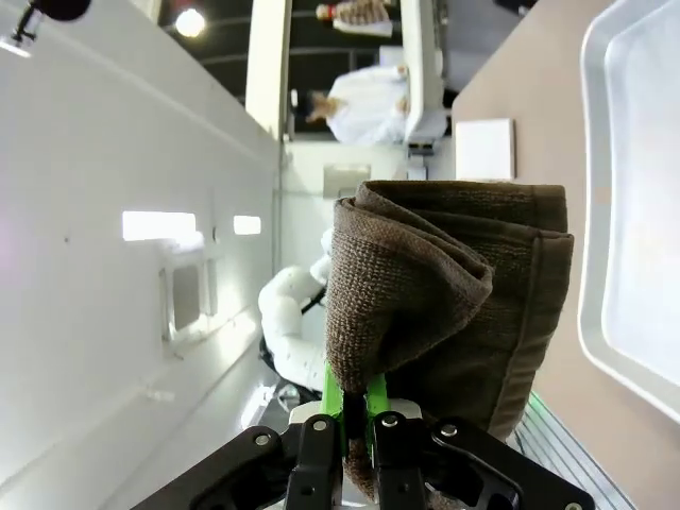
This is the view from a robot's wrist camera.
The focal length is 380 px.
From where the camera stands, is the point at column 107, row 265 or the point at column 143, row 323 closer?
The point at column 107, row 265
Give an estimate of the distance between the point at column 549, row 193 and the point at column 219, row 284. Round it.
~3.9 m
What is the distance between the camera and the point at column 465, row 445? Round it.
~0.1 m
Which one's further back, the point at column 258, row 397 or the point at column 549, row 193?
The point at column 258, row 397
